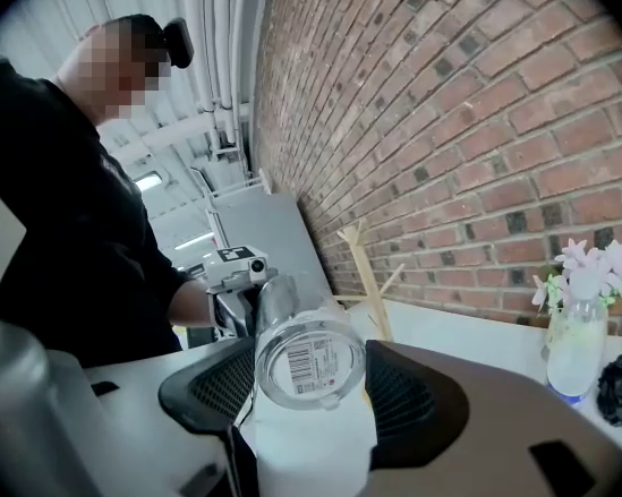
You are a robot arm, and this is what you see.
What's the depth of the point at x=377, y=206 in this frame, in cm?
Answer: Roughly 57.8 cm from the viewpoint.
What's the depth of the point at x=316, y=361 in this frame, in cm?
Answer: Roughly 8.0 cm from the viewpoint.
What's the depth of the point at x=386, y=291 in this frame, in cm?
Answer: Roughly 68.9 cm from the viewpoint.
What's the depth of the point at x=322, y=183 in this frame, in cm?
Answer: Roughly 85.6 cm from the viewpoint.
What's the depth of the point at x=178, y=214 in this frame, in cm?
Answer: Roughly 298.1 cm from the viewpoint.
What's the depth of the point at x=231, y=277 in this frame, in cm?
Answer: Roughly 21.7 cm from the viewpoint.
